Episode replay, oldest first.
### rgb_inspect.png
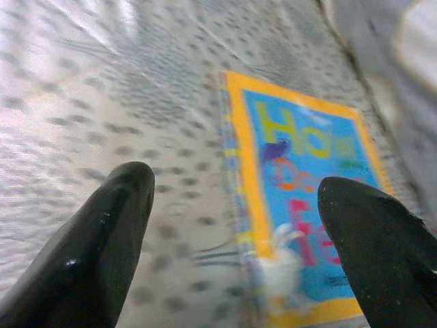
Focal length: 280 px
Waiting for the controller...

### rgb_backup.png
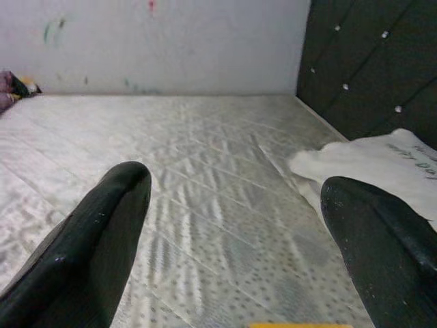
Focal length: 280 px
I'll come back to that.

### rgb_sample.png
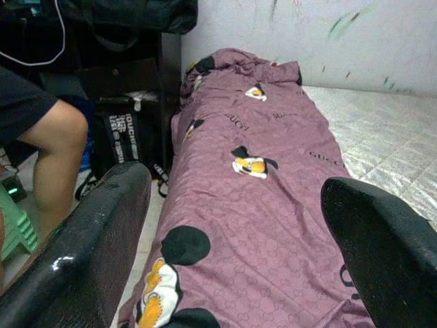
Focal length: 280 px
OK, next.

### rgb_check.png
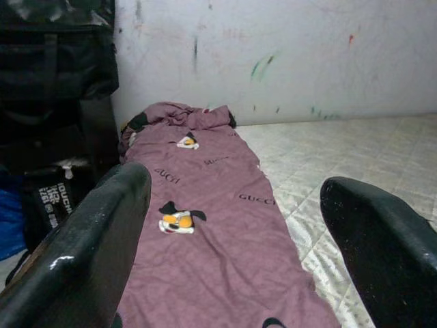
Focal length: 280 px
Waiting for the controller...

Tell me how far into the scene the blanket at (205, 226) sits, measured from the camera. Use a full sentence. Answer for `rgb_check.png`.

In camera coordinates, the blanket at (205, 226) has a depth of 64.3 cm.

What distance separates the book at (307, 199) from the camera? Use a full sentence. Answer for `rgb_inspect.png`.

In camera coordinates, the book at (307, 199) has a depth of 18.8 cm.

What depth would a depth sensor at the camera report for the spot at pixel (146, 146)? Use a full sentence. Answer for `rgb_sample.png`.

Along the camera's viewing axis, the spot at pixel (146, 146) is 115.3 cm out.

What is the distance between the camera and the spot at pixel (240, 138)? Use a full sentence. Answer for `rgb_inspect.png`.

The distance from the camera to the spot at pixel (240, 138) is 19.2 cm.

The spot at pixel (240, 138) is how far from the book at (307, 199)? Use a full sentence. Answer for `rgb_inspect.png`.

The vector from the book at (307, 199) to the spot at pixel (240, 138) has a length of 6.2 cm.

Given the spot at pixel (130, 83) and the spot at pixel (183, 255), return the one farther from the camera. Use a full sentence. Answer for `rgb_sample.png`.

Measured from the camera, the farther of the spot at pixel (130, 83) and the spot at pixel (183, 255) is the spot at pixel (130, 83).

